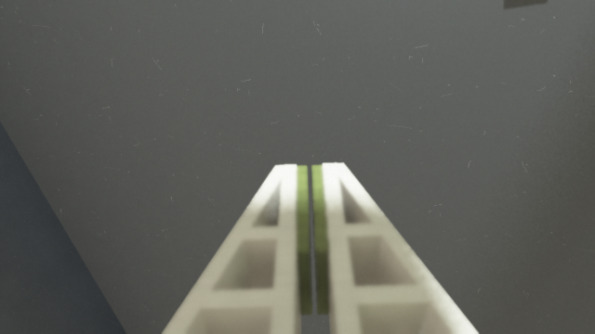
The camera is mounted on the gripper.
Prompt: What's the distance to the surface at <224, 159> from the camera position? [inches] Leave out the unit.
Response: 17.0

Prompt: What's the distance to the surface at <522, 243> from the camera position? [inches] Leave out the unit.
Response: 16.3

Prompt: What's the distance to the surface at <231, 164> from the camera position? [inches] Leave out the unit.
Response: 17.1

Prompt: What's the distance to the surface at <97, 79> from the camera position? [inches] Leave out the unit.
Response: 16.4

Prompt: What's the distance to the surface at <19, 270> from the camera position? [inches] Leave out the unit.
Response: 22.3

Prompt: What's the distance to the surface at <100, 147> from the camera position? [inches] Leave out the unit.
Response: 18.0

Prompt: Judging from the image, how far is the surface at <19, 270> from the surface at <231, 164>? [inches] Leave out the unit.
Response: 13.9

